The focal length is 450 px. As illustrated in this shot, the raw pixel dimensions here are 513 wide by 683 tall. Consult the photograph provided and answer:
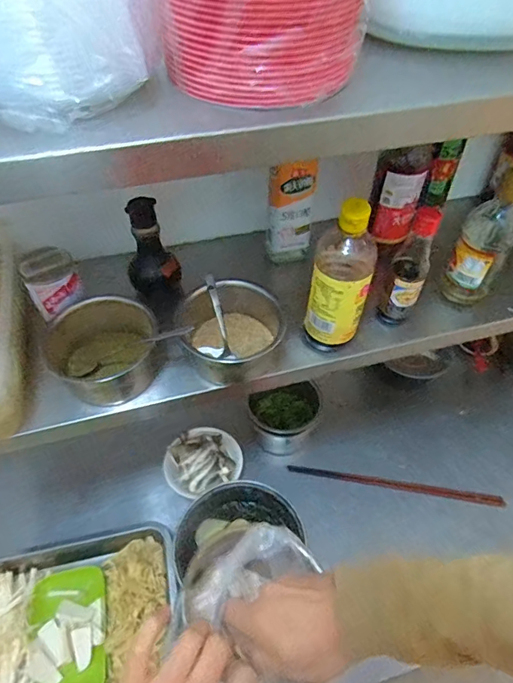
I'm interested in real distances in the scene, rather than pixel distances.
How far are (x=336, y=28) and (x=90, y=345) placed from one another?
0.432m

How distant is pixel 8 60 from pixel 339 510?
816mm

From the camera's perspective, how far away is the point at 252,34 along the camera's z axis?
307 mm

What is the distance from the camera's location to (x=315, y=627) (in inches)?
14.25

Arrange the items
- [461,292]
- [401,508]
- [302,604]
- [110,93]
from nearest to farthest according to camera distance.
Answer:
1. [110,93]
2. [302,604]
3. [461,292]
4. [401,508]

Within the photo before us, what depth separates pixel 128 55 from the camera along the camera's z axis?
312 millimetres

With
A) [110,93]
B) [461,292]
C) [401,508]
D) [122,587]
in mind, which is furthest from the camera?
[401,508]

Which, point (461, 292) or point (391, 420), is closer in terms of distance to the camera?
point (461, 292)

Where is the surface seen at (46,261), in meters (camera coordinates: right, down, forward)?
(-0.261, -0.099, 0.560)

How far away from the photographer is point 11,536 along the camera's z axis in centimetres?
93.6

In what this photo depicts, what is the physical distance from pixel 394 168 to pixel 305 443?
21.96 inches

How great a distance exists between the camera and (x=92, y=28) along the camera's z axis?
290mm

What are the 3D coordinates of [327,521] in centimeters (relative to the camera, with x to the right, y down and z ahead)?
(13.3, 33.9, 85.0)

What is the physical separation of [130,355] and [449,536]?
640 millimetres

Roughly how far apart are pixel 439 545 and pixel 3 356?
2.460ft

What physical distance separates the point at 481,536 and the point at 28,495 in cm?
90.2

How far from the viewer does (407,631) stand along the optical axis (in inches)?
13.63

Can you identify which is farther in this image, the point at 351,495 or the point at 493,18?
the point at 351,495

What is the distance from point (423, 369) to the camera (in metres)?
0.986

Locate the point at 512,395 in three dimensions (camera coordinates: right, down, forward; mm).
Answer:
(579, 122, 1019)

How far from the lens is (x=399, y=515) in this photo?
2.715 ft

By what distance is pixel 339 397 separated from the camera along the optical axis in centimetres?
101.1

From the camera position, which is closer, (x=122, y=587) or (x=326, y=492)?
(x=122, y=587)
